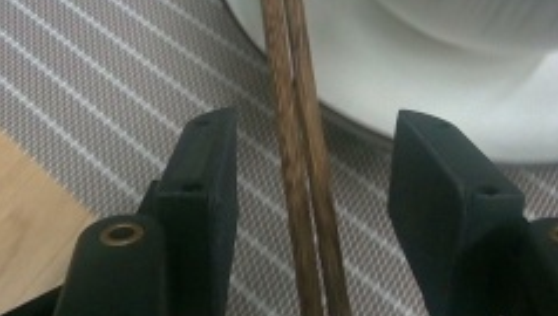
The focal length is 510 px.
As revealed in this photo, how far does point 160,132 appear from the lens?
16.5cm

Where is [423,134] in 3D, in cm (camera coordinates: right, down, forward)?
(2.6, -0.4, 9.2)

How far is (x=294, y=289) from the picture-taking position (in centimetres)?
14.6

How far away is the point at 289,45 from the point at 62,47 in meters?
0.102

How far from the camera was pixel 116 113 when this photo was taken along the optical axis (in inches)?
6.60

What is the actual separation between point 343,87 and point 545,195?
0.073 meters

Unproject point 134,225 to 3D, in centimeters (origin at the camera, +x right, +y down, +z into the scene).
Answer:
(-2.1, 1.0, 7.3)

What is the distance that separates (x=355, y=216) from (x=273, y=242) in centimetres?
2.6

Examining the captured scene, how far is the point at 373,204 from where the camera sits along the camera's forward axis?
0.159 metres

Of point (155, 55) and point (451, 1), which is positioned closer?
point (451, 1)

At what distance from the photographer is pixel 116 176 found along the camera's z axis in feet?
0.517

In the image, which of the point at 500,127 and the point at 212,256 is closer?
the point at 212,256

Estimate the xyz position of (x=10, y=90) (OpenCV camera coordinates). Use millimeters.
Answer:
(-92, -23, 169)

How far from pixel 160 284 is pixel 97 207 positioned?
10.0cm

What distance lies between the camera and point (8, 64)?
0.174 metres

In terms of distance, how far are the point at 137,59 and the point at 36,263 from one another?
7.6cm

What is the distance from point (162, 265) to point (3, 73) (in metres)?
0.141

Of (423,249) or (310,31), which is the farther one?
(310,31)

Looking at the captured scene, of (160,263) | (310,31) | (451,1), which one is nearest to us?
(160,263)

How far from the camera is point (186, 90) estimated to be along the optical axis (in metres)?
0.173

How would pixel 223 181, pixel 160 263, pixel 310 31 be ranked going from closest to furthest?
1. pixel 160 263
2. pixel 223 181
3. pixel 310 31

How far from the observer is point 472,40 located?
0.463ft

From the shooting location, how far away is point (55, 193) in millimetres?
155
